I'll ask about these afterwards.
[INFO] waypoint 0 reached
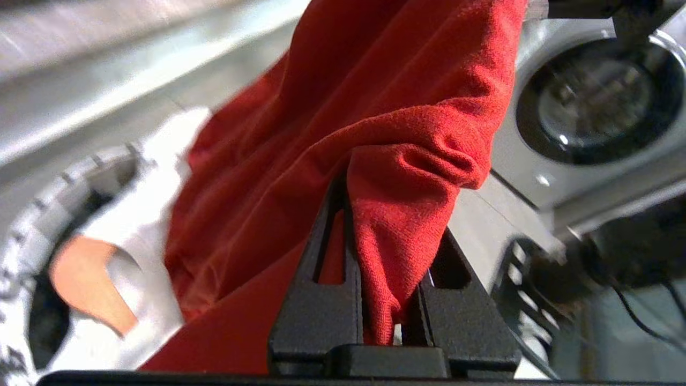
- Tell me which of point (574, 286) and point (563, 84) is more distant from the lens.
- Point (563, 84) is the more distant one.
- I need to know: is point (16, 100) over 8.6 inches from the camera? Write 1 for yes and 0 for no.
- 1
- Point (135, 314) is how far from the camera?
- Maybe 15.2 inches.
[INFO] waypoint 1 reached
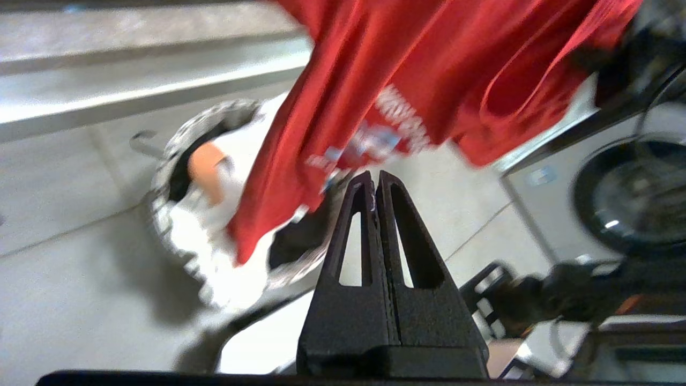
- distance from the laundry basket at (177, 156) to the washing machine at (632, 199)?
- Roughly 63.9 inches.
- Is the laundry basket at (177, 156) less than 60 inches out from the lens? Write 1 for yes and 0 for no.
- 1
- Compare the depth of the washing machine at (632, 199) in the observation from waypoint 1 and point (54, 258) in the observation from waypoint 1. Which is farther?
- That's the washing machine at (632, 199) in the observation from waypoint 1.
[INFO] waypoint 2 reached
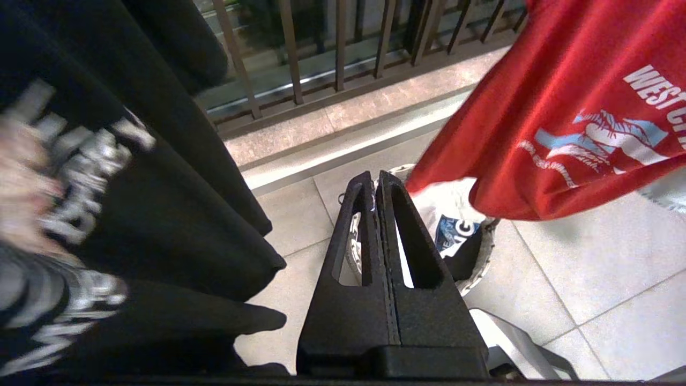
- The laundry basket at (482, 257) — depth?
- It's 33.9 inches away.
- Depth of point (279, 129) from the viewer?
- 40.3 inches.
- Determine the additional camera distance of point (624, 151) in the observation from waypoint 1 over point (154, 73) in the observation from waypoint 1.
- 17.5 inches.
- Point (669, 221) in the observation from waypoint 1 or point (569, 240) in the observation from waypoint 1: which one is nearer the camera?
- Point (669, 221) in the observation from waypoint 1 is nearer the lens.
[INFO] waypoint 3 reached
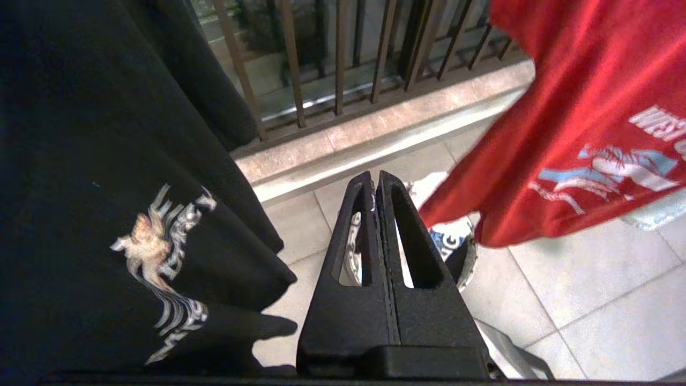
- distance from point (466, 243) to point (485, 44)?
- I'd say 26.1 inches.
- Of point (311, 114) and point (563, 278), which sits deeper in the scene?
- Point (563, 278), it's more distant.
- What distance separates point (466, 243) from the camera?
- It's about 39.5 inches away.
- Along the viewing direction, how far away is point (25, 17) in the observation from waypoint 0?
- The depth is 21.0 inches.
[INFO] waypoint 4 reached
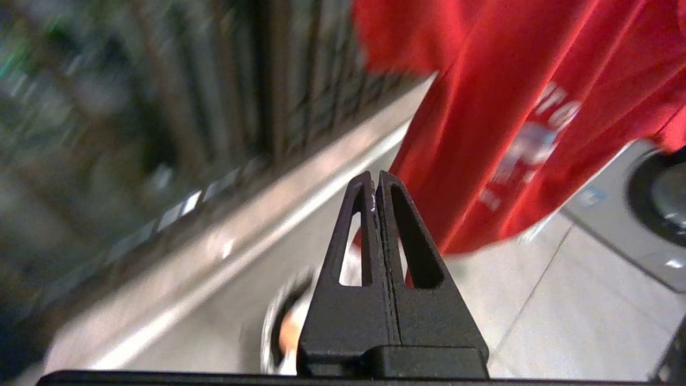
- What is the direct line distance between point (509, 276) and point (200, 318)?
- Roughly 46.1 inches.
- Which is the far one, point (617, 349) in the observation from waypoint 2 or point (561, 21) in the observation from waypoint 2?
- point (617, 349) in the observation from waypoint 2
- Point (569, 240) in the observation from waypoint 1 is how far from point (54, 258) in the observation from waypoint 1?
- It comes to 69.6 inches.
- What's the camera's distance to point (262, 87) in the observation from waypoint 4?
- Close to 33.7 inches.
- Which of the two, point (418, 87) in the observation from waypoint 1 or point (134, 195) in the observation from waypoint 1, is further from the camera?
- Point (134, 195) in the observation from waypoint 1 is more distant.
